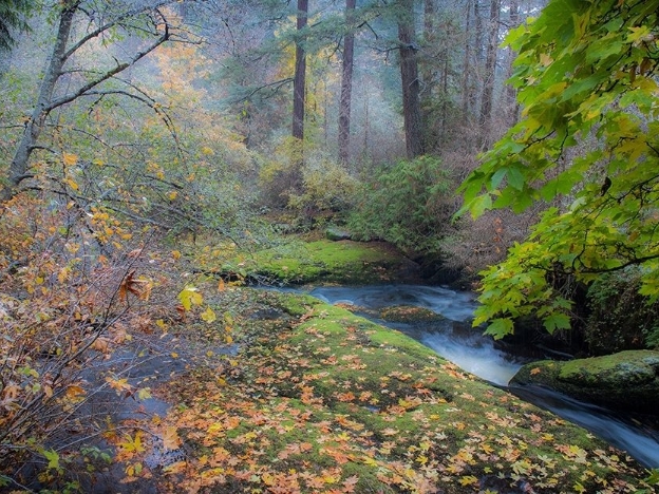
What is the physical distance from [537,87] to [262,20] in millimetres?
20566

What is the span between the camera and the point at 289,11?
20.8 metres

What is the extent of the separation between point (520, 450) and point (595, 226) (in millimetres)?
3102

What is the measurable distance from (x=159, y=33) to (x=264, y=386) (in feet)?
17.2

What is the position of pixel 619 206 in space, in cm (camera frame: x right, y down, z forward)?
(170, -24, 272)

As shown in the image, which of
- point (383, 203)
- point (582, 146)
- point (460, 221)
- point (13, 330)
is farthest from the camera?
point (383, 203)

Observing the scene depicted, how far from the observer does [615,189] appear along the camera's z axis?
2664mm

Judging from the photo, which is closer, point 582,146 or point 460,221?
point 582,146

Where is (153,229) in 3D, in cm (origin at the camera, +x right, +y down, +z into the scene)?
(-180, -18, 442)

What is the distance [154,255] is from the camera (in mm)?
4770

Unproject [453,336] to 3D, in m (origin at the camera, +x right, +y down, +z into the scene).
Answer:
(2.81, 2.03, 10.28)

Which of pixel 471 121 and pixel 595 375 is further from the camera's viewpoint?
pixel 471 121

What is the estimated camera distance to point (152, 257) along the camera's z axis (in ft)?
14.5

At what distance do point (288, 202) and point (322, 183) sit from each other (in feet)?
6.71

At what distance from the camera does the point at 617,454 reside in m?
5.32

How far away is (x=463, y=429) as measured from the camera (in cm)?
526

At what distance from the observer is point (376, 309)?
38.8ft

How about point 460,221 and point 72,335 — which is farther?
point 460,221

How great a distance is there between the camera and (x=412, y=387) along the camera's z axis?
638 cm

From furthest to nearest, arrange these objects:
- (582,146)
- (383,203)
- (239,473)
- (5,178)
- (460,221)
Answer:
(383,203) → (460,221) → (582,146) → (5,178) → (239,473)

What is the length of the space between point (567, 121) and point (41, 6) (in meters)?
6.47

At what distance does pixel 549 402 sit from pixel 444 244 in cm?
604

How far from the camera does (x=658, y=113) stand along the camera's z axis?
246 centimetres
